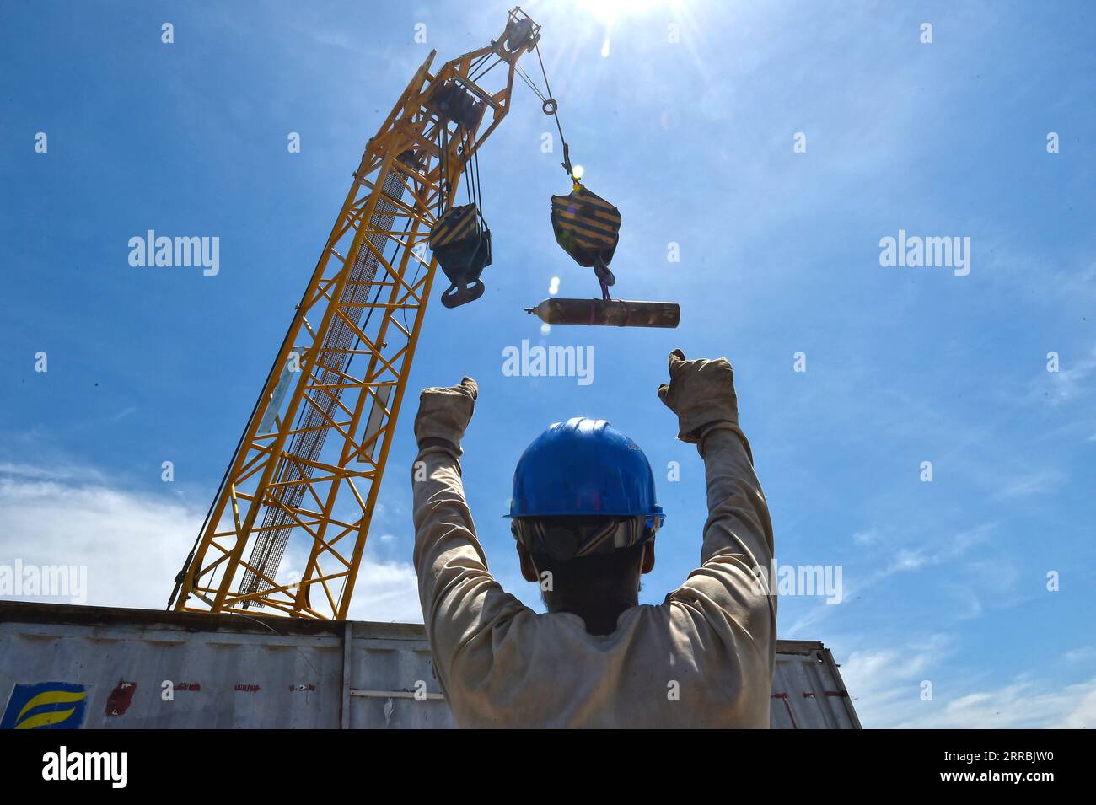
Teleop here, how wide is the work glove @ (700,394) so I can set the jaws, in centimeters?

Around 12.6 centimeters across.

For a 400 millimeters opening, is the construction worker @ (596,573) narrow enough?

No

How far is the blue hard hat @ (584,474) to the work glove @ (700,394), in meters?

Approximately 0.287 meters.

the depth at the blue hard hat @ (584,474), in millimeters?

1276 millimeters, roughly.

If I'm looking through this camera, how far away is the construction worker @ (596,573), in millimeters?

Depth: 1206 millimeters.

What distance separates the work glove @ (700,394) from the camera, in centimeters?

It's 143.3 centimeters away.

